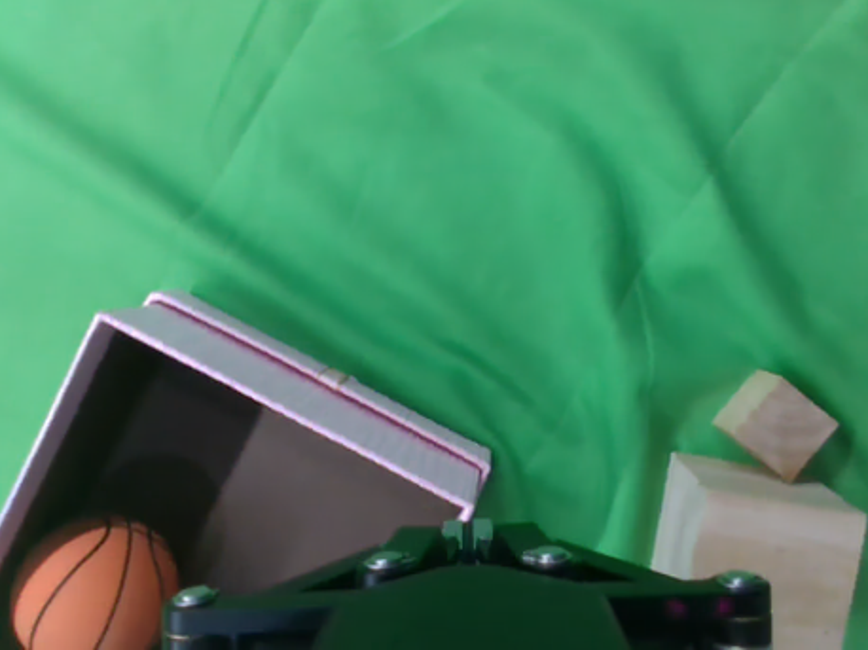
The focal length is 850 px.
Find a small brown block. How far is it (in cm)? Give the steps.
Location: (774, 421)
Endpoints: (738, 393), (813, 454)
Span in pixels = √((813 - 738)² + (454 - 393)²) = 97 px
Physical span ≈ 3.8 cm
Depth = focal length × physical span / span in pixels = 850 × 3.8 / 97 = 33.3 cm
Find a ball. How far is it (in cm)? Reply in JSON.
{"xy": [95, 582], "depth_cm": 31.4}
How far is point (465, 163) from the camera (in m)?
0.368
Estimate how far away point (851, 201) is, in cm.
36.9
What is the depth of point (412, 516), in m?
0.368
